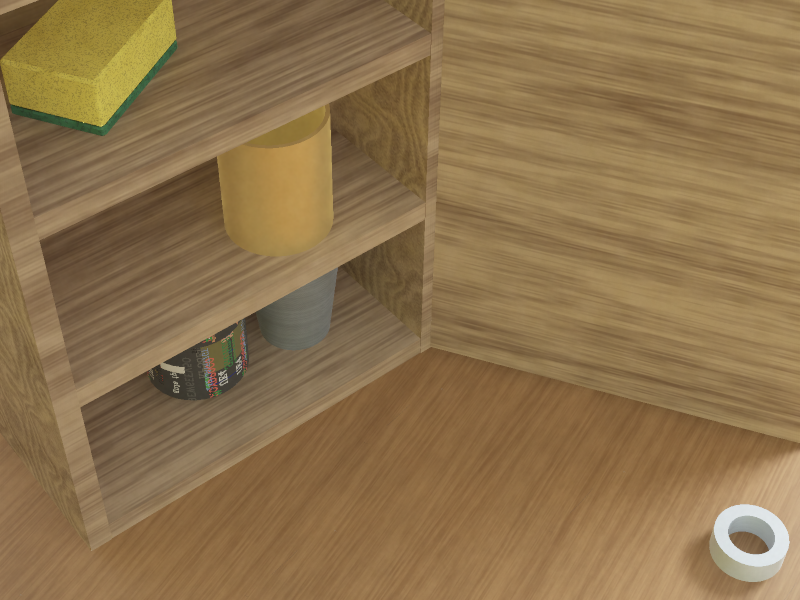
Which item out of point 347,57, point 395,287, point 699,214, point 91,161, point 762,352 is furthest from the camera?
point 395,287

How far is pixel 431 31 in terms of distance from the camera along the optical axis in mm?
847

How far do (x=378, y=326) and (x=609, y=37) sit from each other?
13.22 inches

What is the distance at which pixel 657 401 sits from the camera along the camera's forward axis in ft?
3.344

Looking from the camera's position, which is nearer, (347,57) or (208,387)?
(347,57)

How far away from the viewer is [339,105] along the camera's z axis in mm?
984

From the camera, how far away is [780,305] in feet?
3.000

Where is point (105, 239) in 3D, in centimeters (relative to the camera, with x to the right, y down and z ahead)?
(-20.1, -4.1, 91.8)

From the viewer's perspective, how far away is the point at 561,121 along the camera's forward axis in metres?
0.870

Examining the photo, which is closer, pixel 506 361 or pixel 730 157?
pixel 730 157

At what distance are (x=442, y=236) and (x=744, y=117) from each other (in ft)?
0.806

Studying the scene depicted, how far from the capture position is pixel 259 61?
2.707 ft

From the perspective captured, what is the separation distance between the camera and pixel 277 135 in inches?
36.49

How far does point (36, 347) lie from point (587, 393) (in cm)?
43.9

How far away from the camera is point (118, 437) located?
0.978 m

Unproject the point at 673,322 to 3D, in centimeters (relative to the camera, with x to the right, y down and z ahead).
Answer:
(19.5, 1.6, 95.8)

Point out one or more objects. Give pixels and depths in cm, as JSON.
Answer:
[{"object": "sponge", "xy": [88, 61], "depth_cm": 75.8}]

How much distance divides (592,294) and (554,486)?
142 millimetres
